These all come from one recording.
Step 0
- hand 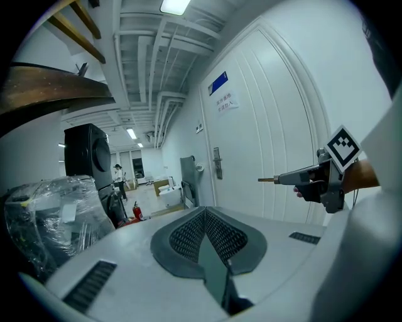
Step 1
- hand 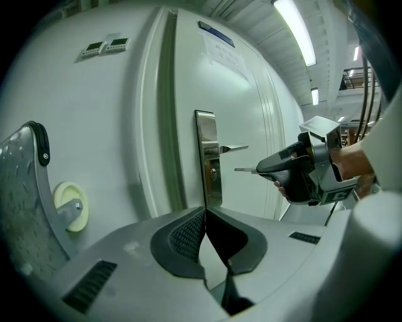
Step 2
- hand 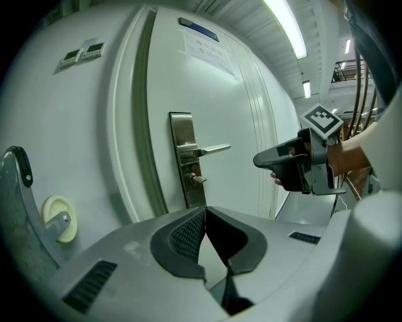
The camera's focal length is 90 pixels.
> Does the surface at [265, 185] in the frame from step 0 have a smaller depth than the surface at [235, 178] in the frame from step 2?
no
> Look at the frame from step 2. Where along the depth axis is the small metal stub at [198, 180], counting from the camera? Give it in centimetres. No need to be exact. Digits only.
28
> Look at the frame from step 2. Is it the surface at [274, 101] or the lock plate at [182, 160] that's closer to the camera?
lock plate at [182, 160]
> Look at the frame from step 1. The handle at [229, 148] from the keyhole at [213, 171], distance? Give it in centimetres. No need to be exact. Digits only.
9
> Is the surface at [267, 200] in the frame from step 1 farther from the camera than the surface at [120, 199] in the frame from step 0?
no
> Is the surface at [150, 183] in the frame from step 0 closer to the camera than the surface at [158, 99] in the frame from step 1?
no
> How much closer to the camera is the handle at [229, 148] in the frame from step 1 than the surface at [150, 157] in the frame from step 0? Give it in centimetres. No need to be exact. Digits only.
380
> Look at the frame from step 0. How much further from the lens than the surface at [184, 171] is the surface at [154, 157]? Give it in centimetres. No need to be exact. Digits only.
260
